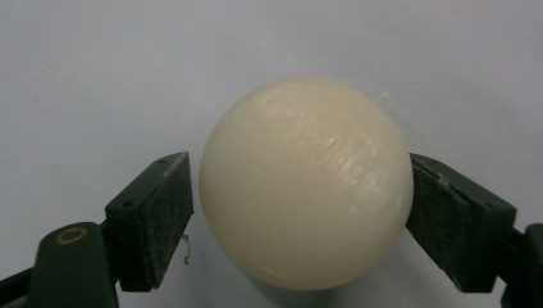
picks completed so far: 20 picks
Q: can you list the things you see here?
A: there's a cream ball, two black gripper fingers and a pale, whitish surface.
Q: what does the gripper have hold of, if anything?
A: a cream-colored ball
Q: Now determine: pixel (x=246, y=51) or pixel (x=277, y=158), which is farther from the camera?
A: pixel (x=246, y=51)
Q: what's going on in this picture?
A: a smooth cream-colored ball sits between two black gripper fingers above a plain pale surface.
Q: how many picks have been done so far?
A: 20 picks have been done so far.
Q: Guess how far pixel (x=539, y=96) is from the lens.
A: about 11.2 centimeters
